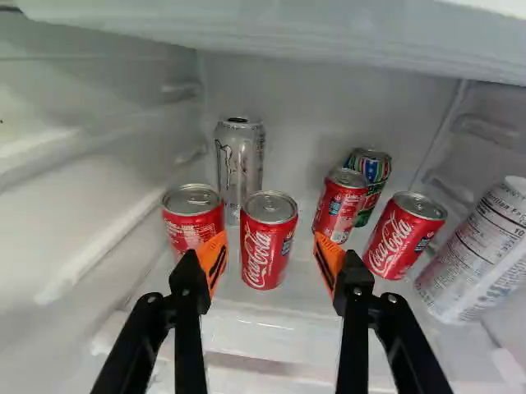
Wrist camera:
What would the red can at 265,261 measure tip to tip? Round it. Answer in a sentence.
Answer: The true length of the red can at 265,261, not its pixel size, is 4 in.
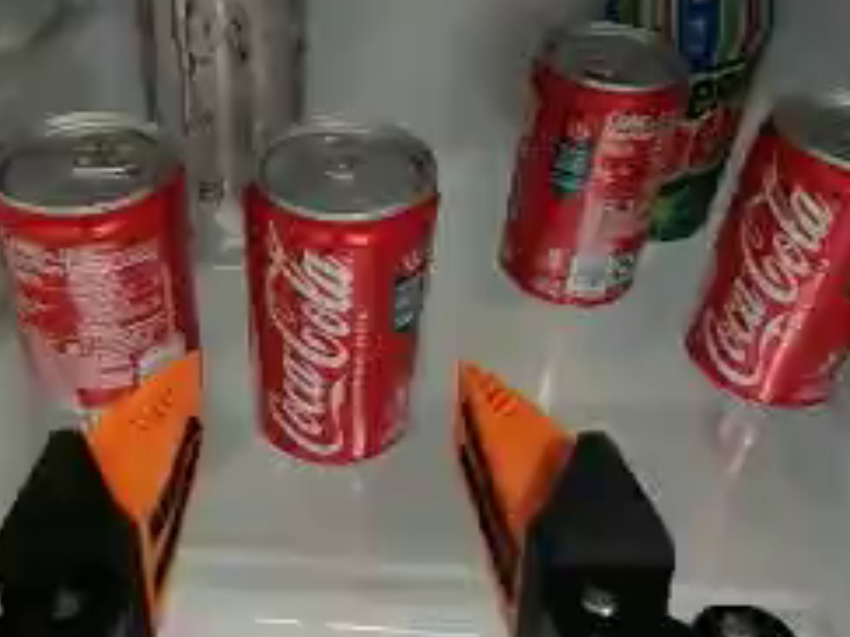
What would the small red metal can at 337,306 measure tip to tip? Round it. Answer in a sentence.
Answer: The true length of the small red metal can at 337,306, not its pixel size, is 4 in.
